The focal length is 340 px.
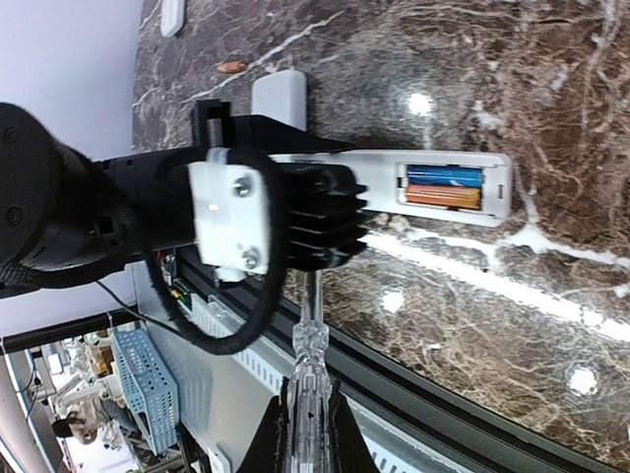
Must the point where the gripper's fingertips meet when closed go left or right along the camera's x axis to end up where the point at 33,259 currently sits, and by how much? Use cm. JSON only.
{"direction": "left", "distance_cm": 9.2}

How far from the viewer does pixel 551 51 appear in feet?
0.39

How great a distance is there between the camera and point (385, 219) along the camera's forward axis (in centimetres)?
21.6

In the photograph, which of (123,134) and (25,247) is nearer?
(25,247)

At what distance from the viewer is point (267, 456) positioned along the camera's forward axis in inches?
2.38

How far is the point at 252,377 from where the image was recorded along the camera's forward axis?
375 millimetres

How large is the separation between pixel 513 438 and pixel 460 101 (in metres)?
0.21

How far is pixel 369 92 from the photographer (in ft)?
0.68

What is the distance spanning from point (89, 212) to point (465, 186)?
176mm

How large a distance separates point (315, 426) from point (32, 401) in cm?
99.3

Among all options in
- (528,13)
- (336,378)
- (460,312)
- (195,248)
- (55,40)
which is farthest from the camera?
(55,40)

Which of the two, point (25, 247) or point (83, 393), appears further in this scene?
point (83, 393)

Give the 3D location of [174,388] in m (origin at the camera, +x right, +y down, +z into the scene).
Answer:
(-0.271, 0.313, 0.615)

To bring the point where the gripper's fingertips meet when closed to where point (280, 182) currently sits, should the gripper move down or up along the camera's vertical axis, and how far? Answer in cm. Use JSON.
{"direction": "up", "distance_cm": 6.8}

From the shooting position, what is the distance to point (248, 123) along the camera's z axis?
16.2 cm

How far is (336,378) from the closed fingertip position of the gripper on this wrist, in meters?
0.20

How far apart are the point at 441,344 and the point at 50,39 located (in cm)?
78.9

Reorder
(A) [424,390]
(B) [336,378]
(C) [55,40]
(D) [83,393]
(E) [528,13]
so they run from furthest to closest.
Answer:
(D) [83,393]
(C) [55,40]
(B) [336,378]
(A) [424,390]
(E) [528,13]

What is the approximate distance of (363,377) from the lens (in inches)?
9.83

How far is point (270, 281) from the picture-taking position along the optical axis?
92mm

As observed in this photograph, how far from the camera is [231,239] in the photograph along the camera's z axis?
12.4 cm

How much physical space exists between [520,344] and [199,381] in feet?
1.65

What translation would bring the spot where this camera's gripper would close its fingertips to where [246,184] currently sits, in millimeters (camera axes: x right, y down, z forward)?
(-20, -69, 15)

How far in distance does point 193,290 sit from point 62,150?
0.39m

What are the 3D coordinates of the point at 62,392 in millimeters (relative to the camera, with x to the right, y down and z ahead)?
(-895, 571, 925)

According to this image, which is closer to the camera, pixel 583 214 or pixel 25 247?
pixel 25 247

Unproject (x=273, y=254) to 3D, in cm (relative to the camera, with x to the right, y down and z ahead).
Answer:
(-0.9, 0.5, 9.3)
